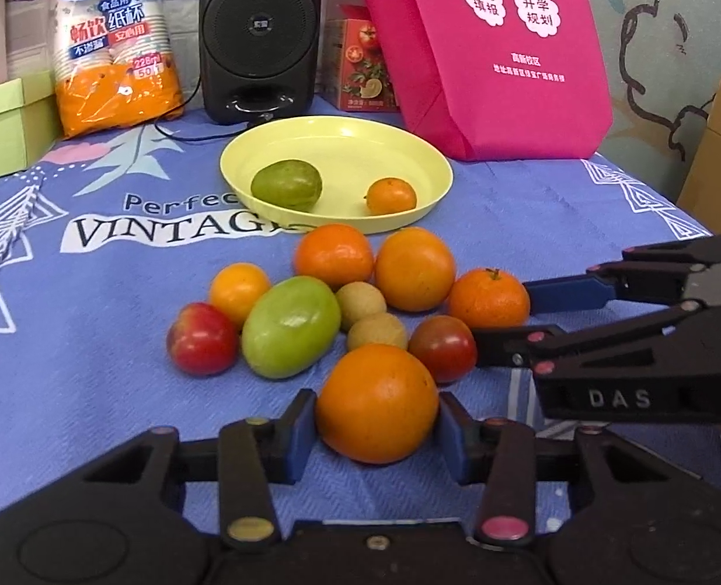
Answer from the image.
(1) Say whether the pink bag at <494, 29> is located less than 90 cm from the camera that shot this. (yes/no)
Solution: yes
(2) How far is the point at <260, 163> from where the picture was taken in cm?
Solution: 34.6
(3) Which is nearer to us in this shot, the black speaker at <260, 17> or the small orange at <390, 195>?
Solution: small orange
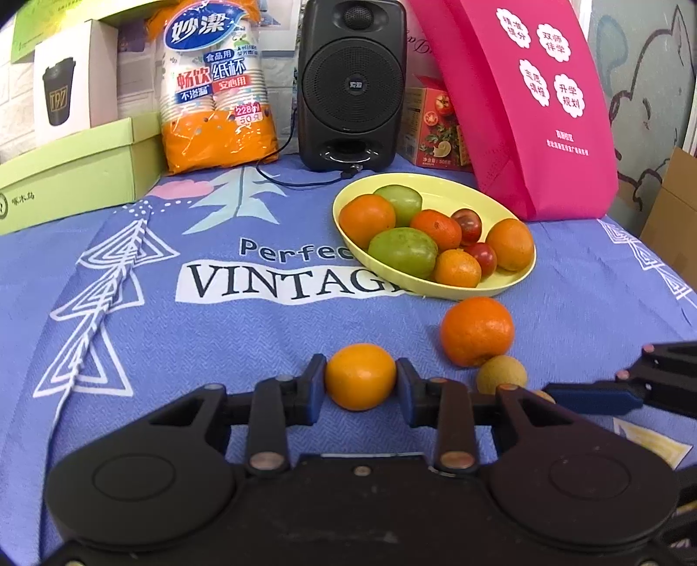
(4) Say whether the point at <486, 345> is located less than 7.4 cm from the camera that shot this. (yes/no)
Solution: no
(5) How far is the desk at <182, 340> from where the picture was taken in cm?
Solution: 15.9
(6) Which is nearer to us in this shot, the point at <563, 200> or the point at <473, 22>?
Solution: point at <473, 22>
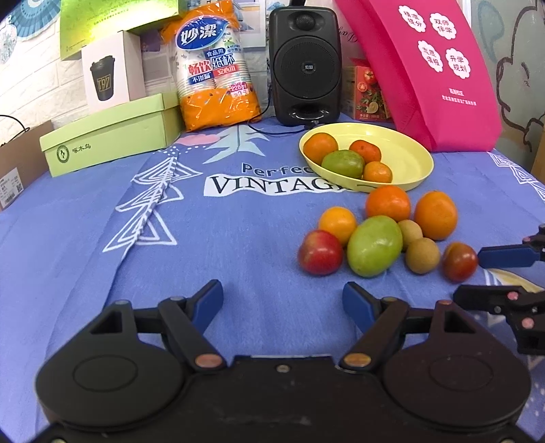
(7) Say whether the blue printed tablecloth at <238, 245> is located less than 30 cm from the camera that shot this. (yes/no)
Solution: yes
(8) How far is the point at <411, 191> from where the picture was taken in cm?
Solution: 26.5
(9) Which is nearer to us in this shot, the point at <88, 220> or the point at <258, 72>?
Solution: point at <88, 220>
